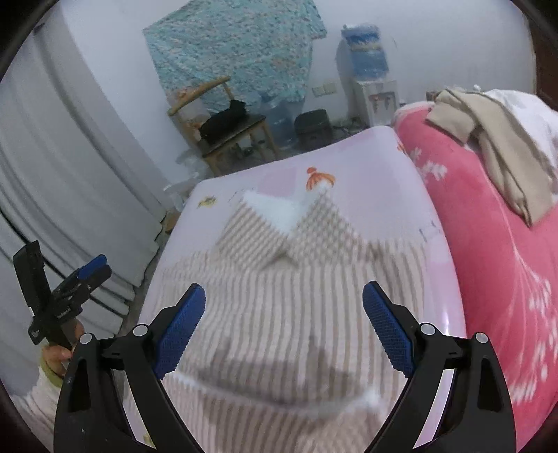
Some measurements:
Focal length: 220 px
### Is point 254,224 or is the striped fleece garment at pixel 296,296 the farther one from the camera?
I think point 254,224.

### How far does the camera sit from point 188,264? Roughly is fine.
Approximately 35 cm.

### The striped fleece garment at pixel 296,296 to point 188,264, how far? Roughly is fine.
Best guess: 23 cm.

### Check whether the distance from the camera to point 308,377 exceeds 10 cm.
Yes

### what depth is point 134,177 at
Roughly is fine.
Around 117 cm.

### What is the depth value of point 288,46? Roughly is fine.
Somewhere near 103 cm.

